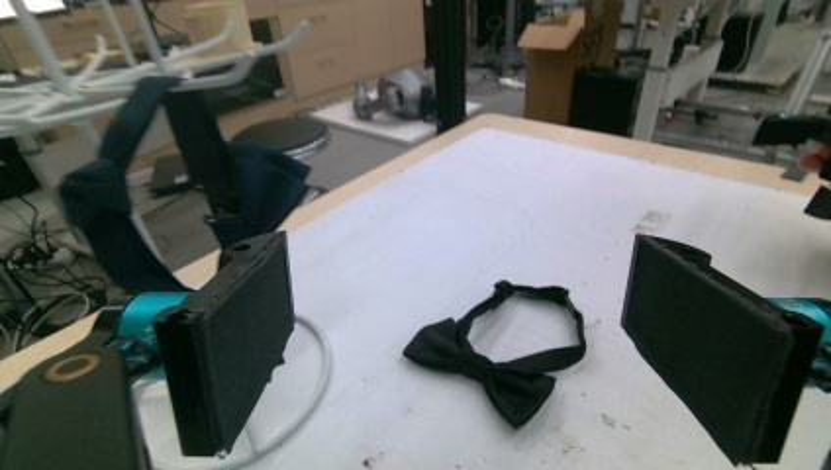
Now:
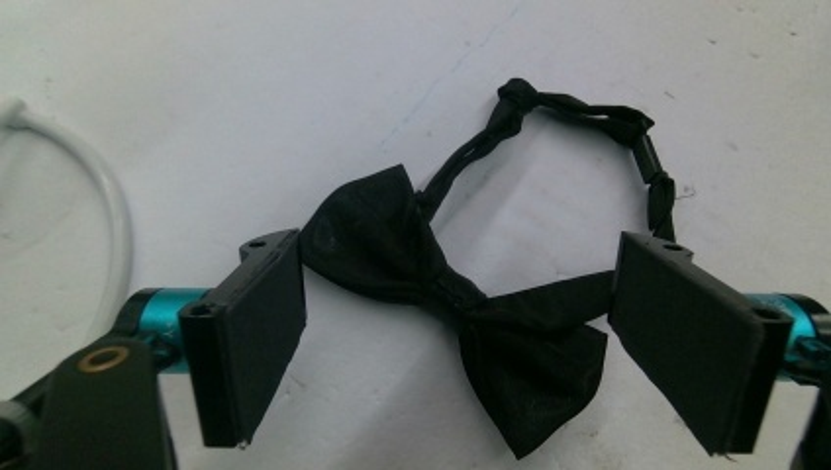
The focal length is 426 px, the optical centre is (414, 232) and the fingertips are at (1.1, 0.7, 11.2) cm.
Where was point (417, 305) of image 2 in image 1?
[463, 373]
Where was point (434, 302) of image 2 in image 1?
[469, 366]
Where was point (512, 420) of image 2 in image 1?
[511, 411]
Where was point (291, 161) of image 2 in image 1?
[399, 321]
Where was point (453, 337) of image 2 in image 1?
[481, 385]
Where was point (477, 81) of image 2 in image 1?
[485, 285]
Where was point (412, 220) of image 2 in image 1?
[456, 333]
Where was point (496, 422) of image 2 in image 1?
[504, 415]
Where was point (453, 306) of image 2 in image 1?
[479, 365]
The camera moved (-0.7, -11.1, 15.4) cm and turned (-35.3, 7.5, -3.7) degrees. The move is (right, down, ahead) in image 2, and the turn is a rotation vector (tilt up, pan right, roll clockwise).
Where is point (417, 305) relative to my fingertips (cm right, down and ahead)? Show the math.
Match in image 1: (463, 373)
Lens distortion: small
With the camera's turn undone = (463, 373) rotated by (35.3, -7.5, 3.7) degrees = (405, 103)
Shift in y = 103 − 305 = -202 px
Pixels from centre = 103 − 232 = -129 px
Depth = (focal length × move down − pixels from centre × move ahead) ÷ shift = (426 × (-11.1) − (-129) × 15.4) ÷ (-202) = (-4728.6 − (-1986.6)) ÷ (-202) = -2742 ÷ (-202) = 13.6 cm
Right of the camera = (x − centre x) × depth ÷ focal length = (417 − 414) × 13.6 ÷ 426 = 0.1 cm
Down from the camera = (y − centre y) × depth ÷ focal length = (305 − 232) × 13.6 ÷ 426 = 2.3 cm
From the fingertips = (right, down, depth) − fingertips = (0.1, 2.3, 13.6) − (1.1, 0.7, 11.2) = (-1.0, 1.6, 2.4) cm
Between the fingers? no
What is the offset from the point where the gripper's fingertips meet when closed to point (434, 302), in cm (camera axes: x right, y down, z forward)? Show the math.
Match in image 1: (469, 366)
Lens distortion: small
With the camera's turn undone = (469, 366) rotated by (35.3, -7.5, 3.7) degrees = (411, 96)
Shift in y = 96 − 302 = -206 px
Pixels from centre = 96 − 232 = -136 px
Depth = (focal length × move down − pixels from centre × move ahead) ÷ shift = (426 × (-11.1) − (-136) × 15.4) ÷ (-206) = (-4728.6 − (-2094.4)) ÷ (-206) = -2634.2 ÷ (-206) = 12.8 cm
Right of the camera = (x − centre x) × depth ÷ focal length = (434 − 414) × 12.8 ÷ 426 = 0.6 cm
Down from the camera = (y − centre y) × depth ÷ focal length = (302 − 232) × 12.8 ÷ 426 = 2.1 cm
From the fingertips = (right, down, depth) − fingertips = (0.6, 2.1, 12.8) − (1.1, 0.7, 11.2) = (-0.5, 1.4, 1.6) cm
Between the fingers? no
